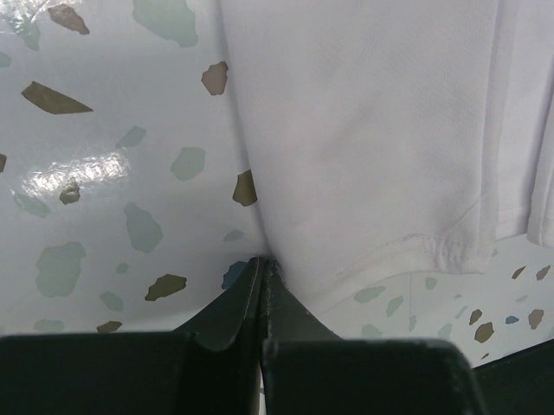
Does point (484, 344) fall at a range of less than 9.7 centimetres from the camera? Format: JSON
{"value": false}
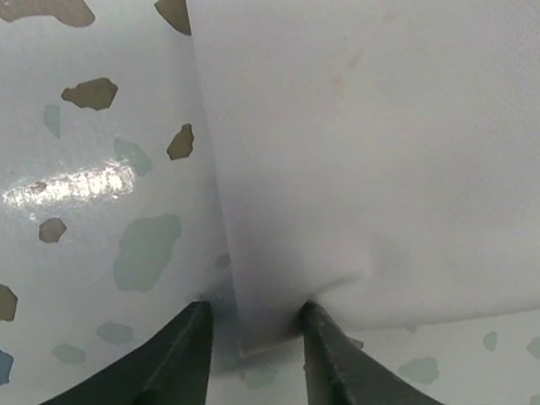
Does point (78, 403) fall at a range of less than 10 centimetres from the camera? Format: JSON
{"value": true}
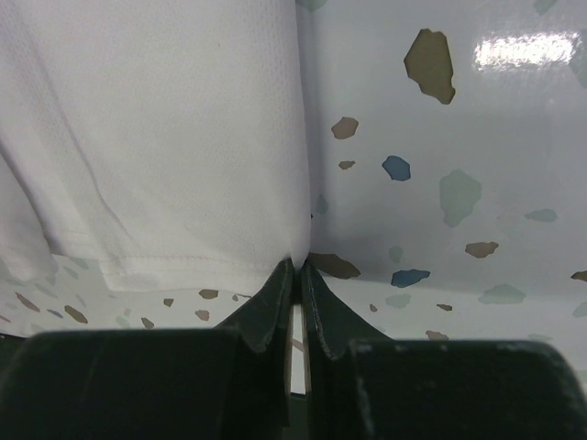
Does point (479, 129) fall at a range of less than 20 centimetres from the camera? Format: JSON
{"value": true}
